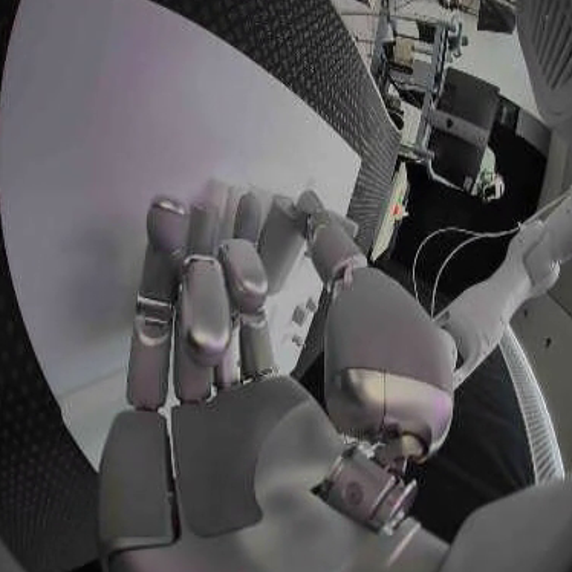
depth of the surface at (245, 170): 0.131 m
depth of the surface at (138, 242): 0.092 m
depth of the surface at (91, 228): 0.068 m
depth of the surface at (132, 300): 0.102 m
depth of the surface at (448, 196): 1.731 m
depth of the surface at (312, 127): 0.170 m
